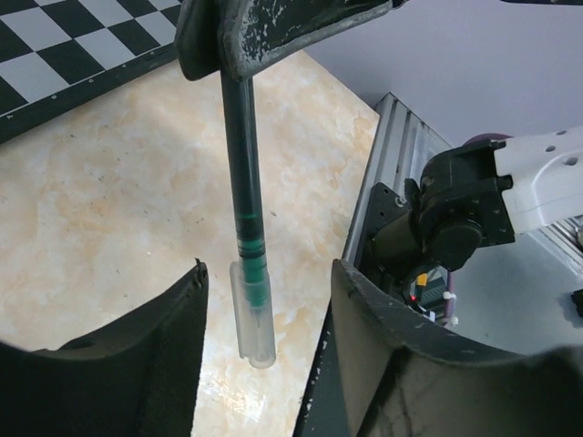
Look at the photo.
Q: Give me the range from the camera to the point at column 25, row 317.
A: About 8.9 inches.
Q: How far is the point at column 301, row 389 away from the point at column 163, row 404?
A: About 9.9 inches.
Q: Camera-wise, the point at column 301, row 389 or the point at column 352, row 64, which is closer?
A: The point at column 301, row 389.
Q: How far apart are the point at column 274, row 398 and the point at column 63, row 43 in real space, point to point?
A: About 12.7 inches.
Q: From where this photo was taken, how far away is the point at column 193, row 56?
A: About 4.3 inches.
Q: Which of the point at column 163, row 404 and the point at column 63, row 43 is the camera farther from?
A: The point at column 63, row 43.
